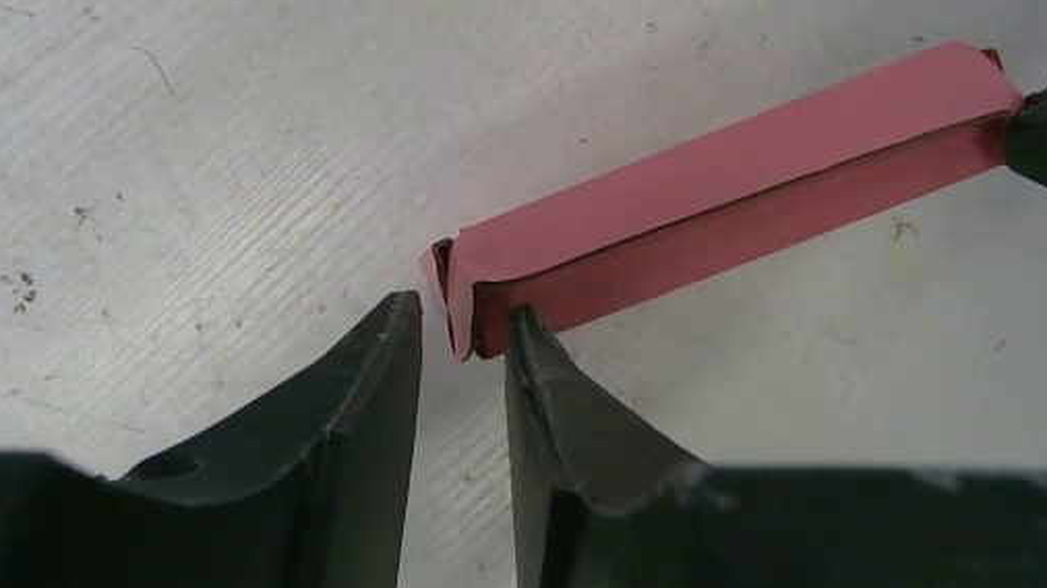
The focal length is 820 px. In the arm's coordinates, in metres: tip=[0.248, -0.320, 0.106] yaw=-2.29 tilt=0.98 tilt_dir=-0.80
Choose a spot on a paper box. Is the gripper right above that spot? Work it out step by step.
Paper box: pixel (743, 185)
Going straight down, the gripper lands at: (460, 318)
Offset right in the image ≈ 0.053 m
Offset up in the image ≈ 0.025 m
Image right, in the arm's axes = (cos(yaw), sin(yaw)) = (cos(-2.29), sin(-2.29)) = (-0.659, -0.752)
Image up, in the arm's axes = (-sin(yaw), cos(yaw)) = (0.752, -0.659)
Move = offset right × image right + offset up × image up = 0.053 × (-0.659, -0.752) + 0.025 × (0.752, -0.659) = (-0.016, -0.056) m
New position = tip + move = (0.248, -0.320) + (-0.016, -0.056) = (0.232, -0.376) m
Distance to move = √((-0.016)² + (-0.056)²) = 0.058 m
Lined up (within 0.02 m)? 0.058 ≥ 0.02, so no
